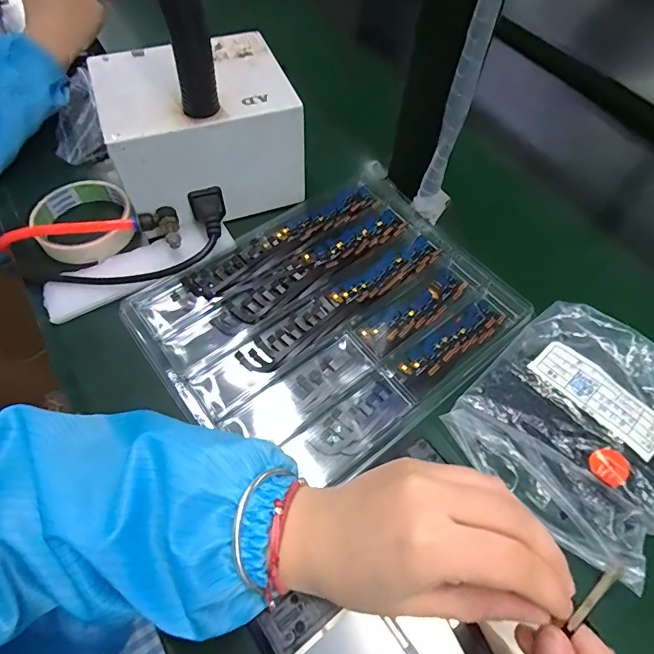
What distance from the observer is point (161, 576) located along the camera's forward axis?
0.736ft

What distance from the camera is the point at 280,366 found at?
33.1 centimetres

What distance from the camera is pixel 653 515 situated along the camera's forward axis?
287mm

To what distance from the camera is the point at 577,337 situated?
0.35m

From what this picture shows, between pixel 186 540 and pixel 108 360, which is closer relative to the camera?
pixel 186 540

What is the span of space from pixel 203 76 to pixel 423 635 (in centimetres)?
38.8

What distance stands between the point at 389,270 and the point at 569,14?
52.30 inches

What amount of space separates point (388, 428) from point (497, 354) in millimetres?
110

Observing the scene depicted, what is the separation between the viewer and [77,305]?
0.36 meters

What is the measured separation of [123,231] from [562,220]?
2.876 feet

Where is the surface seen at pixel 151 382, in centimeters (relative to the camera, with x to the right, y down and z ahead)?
(-16.2, 5.2, 40.5)

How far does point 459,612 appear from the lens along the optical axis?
18.4 cm

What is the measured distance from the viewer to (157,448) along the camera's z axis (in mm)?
232

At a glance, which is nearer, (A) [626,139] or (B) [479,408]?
(B) [479,408]

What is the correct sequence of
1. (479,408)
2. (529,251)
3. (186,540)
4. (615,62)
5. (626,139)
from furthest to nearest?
(615,62) > (529,251) > (626,139) > (479,408) > (186,540)

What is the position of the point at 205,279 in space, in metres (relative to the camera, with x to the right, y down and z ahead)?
(-0.103, -0.041, 0.373)

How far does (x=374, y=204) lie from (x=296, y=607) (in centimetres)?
33.1

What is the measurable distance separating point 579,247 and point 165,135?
91.6 cm

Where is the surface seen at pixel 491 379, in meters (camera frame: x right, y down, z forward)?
(0.126, 0.040, 0.337)

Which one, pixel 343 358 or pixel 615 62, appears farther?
pixel 615 62

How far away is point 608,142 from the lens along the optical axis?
2.578 feet

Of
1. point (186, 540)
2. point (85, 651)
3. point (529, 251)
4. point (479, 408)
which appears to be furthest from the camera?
point (529, 251)

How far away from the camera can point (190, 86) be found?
311 mm
